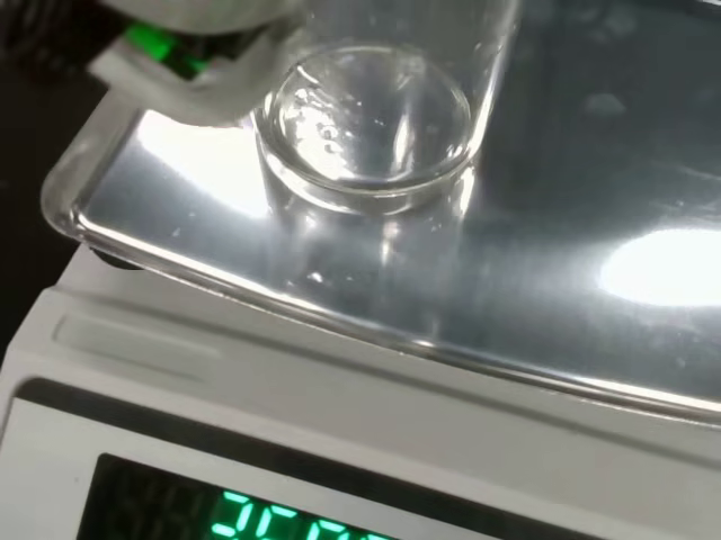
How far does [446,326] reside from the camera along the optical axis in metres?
0.16

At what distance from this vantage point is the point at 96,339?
16.8cm

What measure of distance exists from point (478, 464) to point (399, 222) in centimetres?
6.1

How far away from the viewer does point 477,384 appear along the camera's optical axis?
0.17 m

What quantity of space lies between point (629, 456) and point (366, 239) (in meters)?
0.08

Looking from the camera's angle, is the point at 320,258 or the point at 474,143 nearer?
the point at 320,258

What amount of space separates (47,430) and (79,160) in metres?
0.06

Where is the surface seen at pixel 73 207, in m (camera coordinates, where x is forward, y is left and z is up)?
(0.160, 0.067, 0.015)

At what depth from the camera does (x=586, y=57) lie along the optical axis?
210 millimetres

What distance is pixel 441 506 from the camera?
6.11 inches

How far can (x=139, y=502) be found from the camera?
161 millimetres

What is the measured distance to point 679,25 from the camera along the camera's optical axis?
0.721 feet

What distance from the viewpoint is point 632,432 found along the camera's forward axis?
16.3cm

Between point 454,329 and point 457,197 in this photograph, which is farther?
point 457,197

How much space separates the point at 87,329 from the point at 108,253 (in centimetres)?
2.4

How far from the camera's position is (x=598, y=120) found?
0.20m

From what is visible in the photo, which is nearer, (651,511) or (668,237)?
(651,511)

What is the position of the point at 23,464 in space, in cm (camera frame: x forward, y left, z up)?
(16.1, 7.9, -4.5)

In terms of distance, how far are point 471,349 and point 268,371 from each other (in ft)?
0.16

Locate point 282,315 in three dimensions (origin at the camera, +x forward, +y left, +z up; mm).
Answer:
(153, 18, -10)

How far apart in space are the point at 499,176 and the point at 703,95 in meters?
0.07
